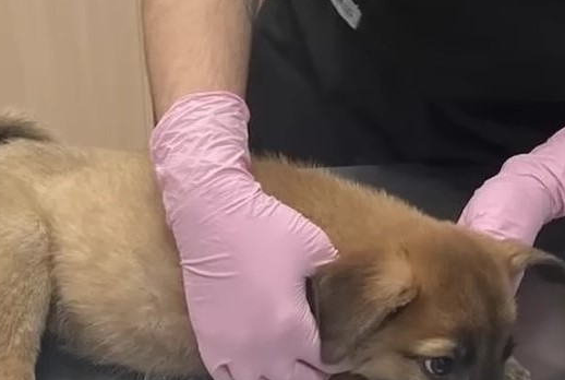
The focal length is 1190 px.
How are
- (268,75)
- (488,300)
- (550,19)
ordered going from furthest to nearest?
1. (268,75)
2. (550,19)
3. (488,300)

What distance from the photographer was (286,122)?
151cm

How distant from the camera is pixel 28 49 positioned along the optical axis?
2.44 metres

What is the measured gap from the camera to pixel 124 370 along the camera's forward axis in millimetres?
1101

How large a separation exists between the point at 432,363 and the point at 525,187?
0.78 feet

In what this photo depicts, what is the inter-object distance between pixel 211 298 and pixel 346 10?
20.3 inches

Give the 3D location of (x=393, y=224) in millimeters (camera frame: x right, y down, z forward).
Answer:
(102, 32, 1100)

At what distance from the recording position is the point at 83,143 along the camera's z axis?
2562mm

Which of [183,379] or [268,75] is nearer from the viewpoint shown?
[183,379]

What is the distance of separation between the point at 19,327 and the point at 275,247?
258 millimetres

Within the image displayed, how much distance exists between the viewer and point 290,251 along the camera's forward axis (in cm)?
102

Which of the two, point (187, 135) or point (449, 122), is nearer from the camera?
point (187, 135)

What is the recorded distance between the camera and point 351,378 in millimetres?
1058

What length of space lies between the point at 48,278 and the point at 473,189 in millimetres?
486

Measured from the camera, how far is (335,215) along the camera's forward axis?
1.11 metres

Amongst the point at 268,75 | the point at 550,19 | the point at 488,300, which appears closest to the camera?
the point at 488,300

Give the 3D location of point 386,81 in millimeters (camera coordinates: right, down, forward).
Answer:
(123, -128, 1406)

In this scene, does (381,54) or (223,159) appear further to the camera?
(381,54)

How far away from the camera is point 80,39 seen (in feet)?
8.00

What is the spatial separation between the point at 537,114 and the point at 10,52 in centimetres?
139

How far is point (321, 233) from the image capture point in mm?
1039

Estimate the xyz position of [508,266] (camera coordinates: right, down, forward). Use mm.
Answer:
(202, 69, 1062)

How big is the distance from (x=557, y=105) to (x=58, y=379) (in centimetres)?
63
